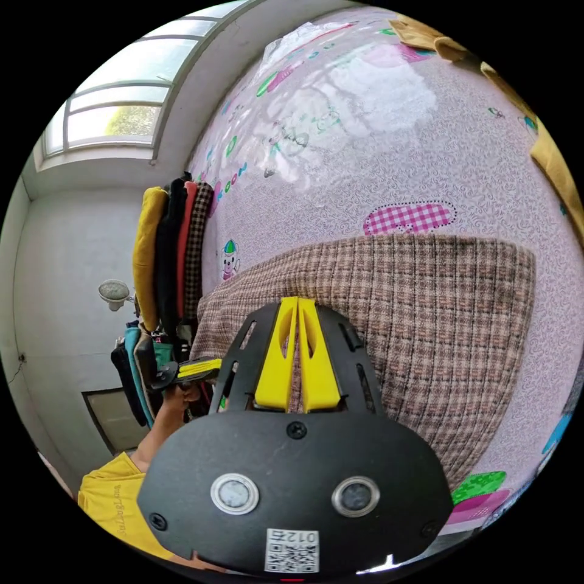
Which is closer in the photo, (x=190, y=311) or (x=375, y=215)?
(x=375, y=215)

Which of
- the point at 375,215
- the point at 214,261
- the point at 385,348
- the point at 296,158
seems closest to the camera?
the point at 385,348

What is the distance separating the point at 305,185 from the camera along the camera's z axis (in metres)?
0.242

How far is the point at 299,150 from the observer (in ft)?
0.802

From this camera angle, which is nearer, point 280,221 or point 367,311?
point 367,311

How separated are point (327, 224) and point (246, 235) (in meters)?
0.227

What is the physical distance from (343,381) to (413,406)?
3.58 inches

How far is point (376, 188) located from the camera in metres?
0.166

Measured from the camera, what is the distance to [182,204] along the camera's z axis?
48.3 cm

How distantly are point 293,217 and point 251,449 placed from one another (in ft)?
0.946

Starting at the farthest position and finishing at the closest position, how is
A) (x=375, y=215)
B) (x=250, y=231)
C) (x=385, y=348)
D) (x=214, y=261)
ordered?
1. (x=214, y=261)
2. (x=250, y=231)
3. (x=375, y=215)
4. (x=385, y=348)

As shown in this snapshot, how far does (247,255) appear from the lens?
1.231 feet

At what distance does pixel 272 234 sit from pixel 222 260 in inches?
9.50

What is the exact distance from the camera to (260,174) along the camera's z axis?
1.088ft

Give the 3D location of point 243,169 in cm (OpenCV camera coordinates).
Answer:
(-13.9, -36.1, 39.2)

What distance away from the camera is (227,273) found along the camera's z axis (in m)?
0.453

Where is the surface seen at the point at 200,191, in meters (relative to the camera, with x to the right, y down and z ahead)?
(-0.352, -0.405, 0.522)

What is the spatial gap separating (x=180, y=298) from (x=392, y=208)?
0.765 meters

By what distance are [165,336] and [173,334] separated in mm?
39

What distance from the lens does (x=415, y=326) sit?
0.111 meters

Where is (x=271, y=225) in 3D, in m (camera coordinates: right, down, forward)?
(-0.040, -0.136, 0.307)

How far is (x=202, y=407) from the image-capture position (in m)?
0.655

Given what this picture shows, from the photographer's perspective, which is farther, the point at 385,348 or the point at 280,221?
the point at 280,221
